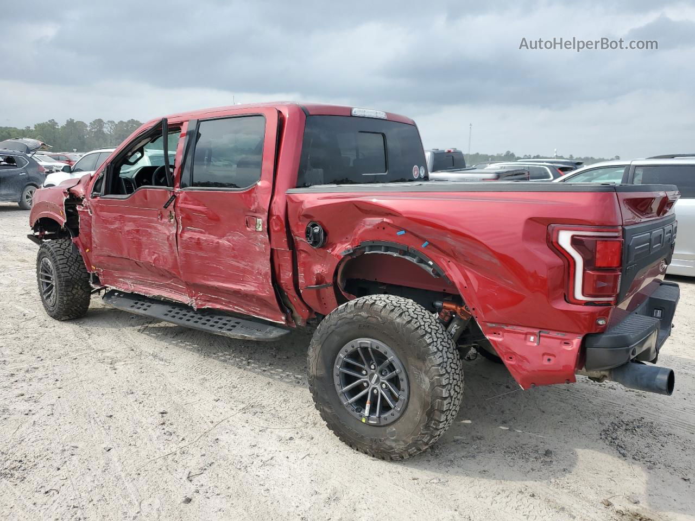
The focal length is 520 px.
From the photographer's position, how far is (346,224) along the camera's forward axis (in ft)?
10.1

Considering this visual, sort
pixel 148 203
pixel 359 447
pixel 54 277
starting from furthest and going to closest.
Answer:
1. pixel 54 277
2. pixel 148 203
3. pixel 359 447

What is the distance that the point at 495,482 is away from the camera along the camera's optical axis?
2.73 meters

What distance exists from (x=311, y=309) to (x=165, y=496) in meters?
1.48

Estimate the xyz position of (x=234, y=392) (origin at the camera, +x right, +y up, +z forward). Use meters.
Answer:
(-0.81, -0.95, 3.77)

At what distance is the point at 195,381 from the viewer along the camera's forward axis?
3.96 metres

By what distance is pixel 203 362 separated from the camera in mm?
4320

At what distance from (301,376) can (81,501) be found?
1.78 metres

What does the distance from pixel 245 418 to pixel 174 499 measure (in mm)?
837

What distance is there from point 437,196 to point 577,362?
3.45 feet

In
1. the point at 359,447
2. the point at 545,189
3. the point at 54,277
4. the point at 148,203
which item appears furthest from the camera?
the point at 54,277

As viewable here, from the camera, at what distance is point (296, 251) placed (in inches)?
135

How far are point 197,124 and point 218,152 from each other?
36cm

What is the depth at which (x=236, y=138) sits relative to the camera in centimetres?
374

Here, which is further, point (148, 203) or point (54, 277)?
point (54, 277)

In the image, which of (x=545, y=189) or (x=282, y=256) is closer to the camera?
(x=545, y=189)

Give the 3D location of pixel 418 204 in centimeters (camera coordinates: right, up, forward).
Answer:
(38, 30, 276)

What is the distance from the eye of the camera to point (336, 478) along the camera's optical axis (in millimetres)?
2758

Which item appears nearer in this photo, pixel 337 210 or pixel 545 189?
pixel 545 189

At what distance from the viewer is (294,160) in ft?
11.2

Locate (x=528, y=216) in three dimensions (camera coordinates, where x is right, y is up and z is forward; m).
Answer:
(0.83, 0.20, 2.41)

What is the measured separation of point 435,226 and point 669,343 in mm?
3414

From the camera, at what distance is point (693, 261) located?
23.3 feet
